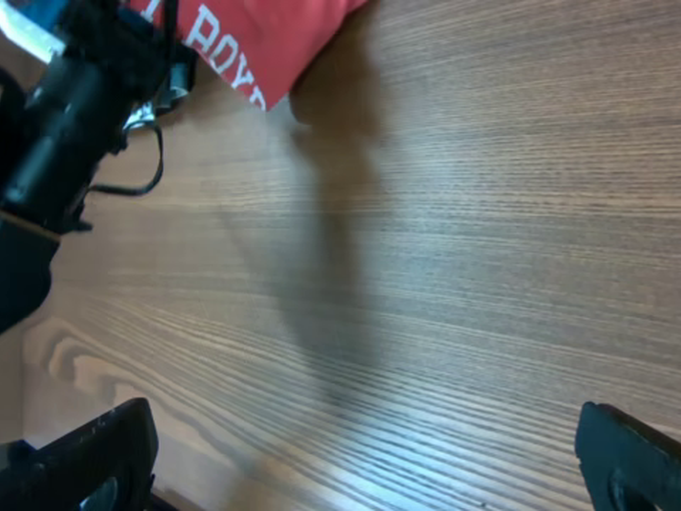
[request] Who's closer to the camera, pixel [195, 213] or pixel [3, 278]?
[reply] pixel [3, 278]
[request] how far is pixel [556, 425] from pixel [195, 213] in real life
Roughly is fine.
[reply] 16 inches
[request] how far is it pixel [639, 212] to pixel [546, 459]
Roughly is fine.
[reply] 7 inches
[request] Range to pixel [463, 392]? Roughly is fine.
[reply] 13 inches
